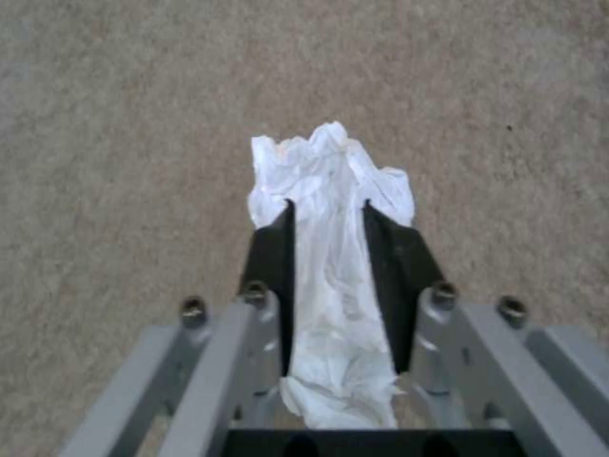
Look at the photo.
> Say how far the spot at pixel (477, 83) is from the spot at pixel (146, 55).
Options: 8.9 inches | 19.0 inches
8.9 inches
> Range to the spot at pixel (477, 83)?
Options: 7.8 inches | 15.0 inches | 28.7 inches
7.8 inches
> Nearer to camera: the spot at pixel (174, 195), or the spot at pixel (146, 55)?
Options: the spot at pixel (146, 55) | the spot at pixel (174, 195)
the spot at pixel (174, 195)
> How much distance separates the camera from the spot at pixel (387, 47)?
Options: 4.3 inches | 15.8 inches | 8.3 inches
8.3 inches
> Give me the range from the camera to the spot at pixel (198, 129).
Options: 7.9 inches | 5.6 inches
7.9 inches
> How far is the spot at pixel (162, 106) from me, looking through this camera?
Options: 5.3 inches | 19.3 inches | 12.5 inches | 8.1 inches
8.1 inches
